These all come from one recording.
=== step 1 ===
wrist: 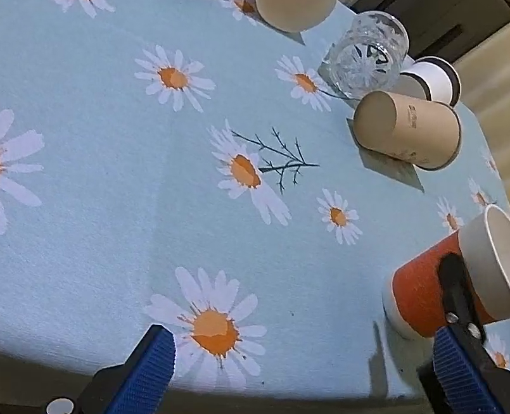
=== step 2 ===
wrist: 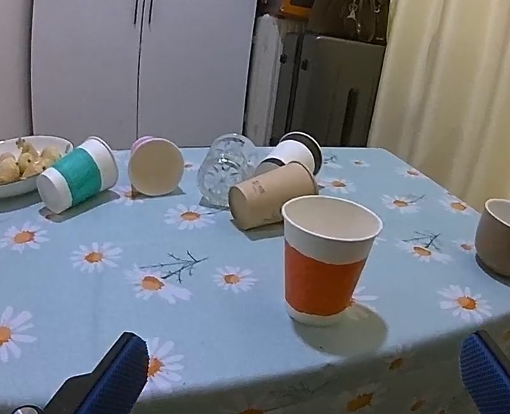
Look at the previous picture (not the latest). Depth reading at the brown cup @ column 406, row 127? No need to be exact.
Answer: about 295 mm
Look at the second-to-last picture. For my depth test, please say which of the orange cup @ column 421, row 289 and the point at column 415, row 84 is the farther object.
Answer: the point at column 415, row 84
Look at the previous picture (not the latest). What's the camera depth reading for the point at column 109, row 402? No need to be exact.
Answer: about 78 mm
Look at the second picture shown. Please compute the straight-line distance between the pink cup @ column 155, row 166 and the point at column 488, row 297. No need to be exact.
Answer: about 428 mm
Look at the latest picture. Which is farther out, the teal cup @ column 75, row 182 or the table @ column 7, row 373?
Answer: the teal cup
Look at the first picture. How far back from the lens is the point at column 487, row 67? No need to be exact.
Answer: about 1112 mm
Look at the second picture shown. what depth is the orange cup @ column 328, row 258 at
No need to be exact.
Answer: about 275 mm
